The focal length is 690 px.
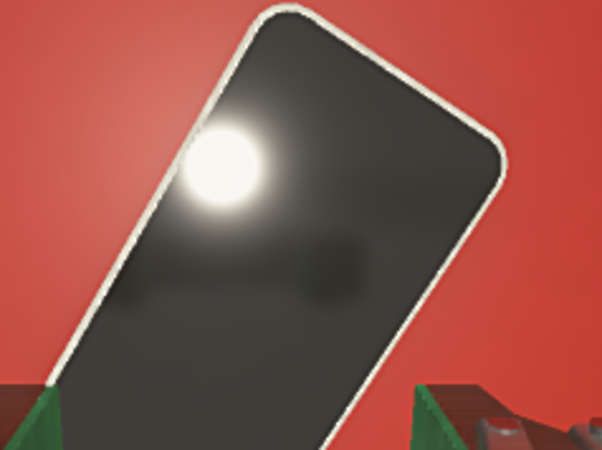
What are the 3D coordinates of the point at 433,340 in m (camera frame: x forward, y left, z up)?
(0.202, -0.038, -0.034)

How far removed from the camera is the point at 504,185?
198mm

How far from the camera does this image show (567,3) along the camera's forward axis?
19.3 cm

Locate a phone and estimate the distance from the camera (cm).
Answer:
(264,284), 18.5 cm

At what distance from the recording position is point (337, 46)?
18.0cm

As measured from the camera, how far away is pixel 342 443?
20.3 cm

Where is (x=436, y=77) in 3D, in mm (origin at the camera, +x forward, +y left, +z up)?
(192, -36, 38)

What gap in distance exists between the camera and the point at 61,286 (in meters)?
0.187

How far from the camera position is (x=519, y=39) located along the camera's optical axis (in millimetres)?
193

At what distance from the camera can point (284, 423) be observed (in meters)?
0.191

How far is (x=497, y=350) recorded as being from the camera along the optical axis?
204mm
